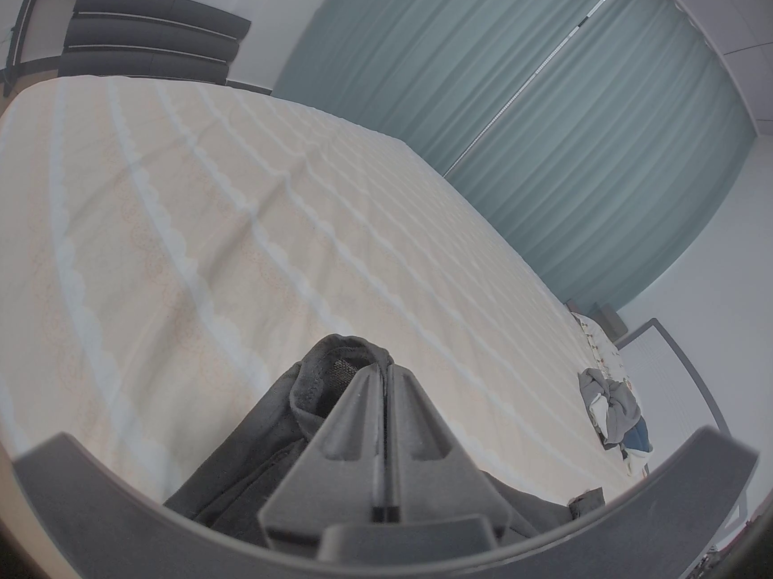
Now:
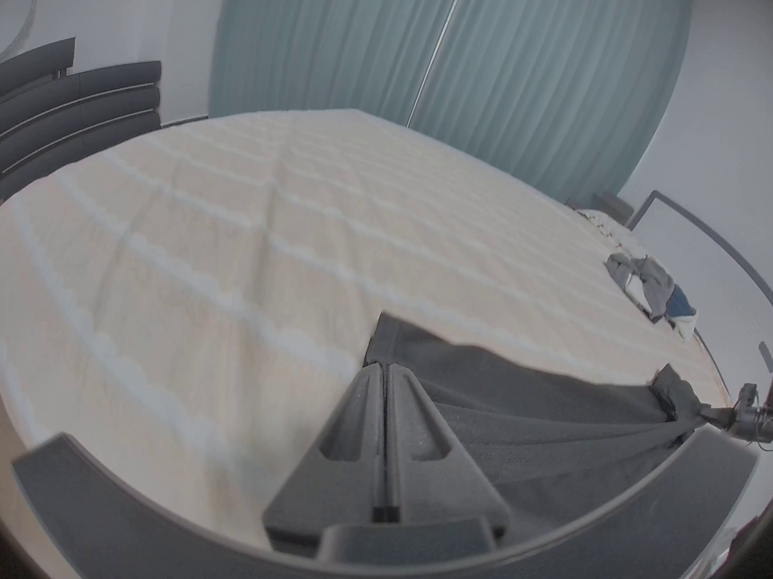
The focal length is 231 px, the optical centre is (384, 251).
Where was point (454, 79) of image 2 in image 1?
[503, 149]
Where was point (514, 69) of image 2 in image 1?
[562, 159]
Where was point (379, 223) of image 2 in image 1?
[365, 256]
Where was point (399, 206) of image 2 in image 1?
[394, 247]
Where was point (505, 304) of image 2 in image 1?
[453, 383]
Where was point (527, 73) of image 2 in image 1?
[572, 168]
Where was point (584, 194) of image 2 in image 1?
[585, 300]
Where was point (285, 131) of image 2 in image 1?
[325, 134]
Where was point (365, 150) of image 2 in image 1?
[390, 182]
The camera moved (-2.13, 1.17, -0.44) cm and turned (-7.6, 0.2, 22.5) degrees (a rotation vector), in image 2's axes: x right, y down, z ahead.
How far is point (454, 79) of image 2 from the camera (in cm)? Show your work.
Match in image 1: (503, 149)
Lens distortion: too large to triangulate
Depth by eye ≈ 124.3 cm
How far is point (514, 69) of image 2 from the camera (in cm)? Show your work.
Match in image 1: (562, 159)
Lens distortion: too large to triangulate
Depth by eye ≈ 110.6 cm
